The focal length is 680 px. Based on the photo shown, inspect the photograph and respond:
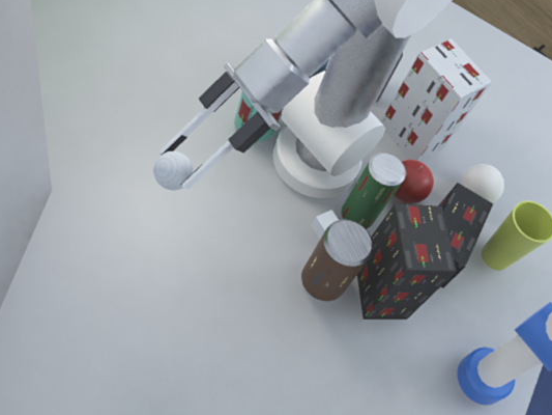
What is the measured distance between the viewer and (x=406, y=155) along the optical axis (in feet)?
3.633

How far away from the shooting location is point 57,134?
98.8cm

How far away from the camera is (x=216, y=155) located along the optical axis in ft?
2.378

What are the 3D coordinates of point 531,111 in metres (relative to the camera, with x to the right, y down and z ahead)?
(0.464, -0.174, 1.228)

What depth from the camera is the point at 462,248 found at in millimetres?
952

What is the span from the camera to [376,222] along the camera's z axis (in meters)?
1.032

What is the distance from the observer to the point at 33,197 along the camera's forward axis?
0.858 metres

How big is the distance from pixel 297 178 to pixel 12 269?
0.404m

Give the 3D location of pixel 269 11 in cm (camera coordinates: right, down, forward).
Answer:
(-1.1, -34.5, 120.8)

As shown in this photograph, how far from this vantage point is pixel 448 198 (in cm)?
99.5

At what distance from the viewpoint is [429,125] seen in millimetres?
1034

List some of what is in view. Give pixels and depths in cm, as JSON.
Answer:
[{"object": "can", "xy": [374, 189], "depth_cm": 92.2}, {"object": "box", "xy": [434, 100], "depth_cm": 100.2}, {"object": "ball", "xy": [484, 182], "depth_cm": 103.8}, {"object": "cup", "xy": [515, 241], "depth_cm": 95.6}]
